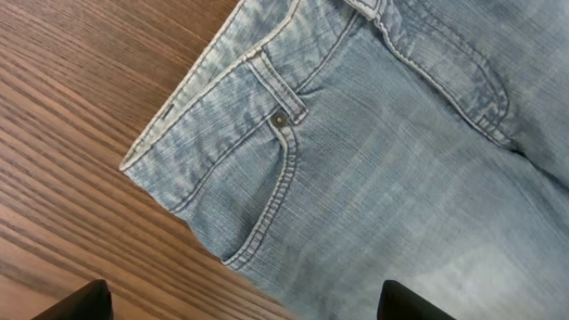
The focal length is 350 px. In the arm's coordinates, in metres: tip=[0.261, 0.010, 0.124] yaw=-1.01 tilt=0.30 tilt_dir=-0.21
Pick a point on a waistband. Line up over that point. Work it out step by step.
Waistband: at (243, 81)
Spot straight below the gripper: (203, 181)
Gap right in the image ≈ 0.025 m
Gap up in the image ≈ 0.059 m
Image right, in the arm's axes = (cos(yaw), sin(yaw)) = (cos(-1.01), sin(-1.01)) = (0.532, -0.847)
Image up, in the arm's axes = (-sin(yaw), cos(yaw)) = (0.847, 0.532)
Move = gap right × image right + gap up × image up = 0.025 × (0.532, -0.847) + 0.059 × (0.847, 0.532) = (0.063, 0.010) m
Target = tip + move = (0.261, 0.010) + (0.063, 0.010) = (0.324, 0.020) m
Length of the move = √(0.063² + 0.010²) = 0.064 m
Lined up before moving (within 0.02 m)? 0.064 ≥ 0.02, so no
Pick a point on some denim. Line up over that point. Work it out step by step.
Denim: at (415, 183)
Spot straight below the gripper: (203, 181)
Gap right in the image ≈ 0.153 m
Gap up in the image ≈ -0.011 m
Image right, in the arm's axes = (cos(yaw), sin(yaw)) = (cos(-1.01), sin(-1.01)) = (0.532, -0.847)
Image up, in the arm's axes = (-sin(yaw), cos(yaw)) = (0.847, 0.532)
Move = gap right × image right + gap up × image up = 0.153 × (0.532, -0.847) + (-0.011) × (0.847, 0.532) = (0.072, -0.135) m
Target = tip + move = (0.261, 0.010) + (0.072, -0.135) = (0.333, -0.125) m
Length of the move = √(0.072² + (-0.135)²) = 0.153 m
Lined up before moving (within 0.02 m)? 0.153 ≥ 0.02, so no
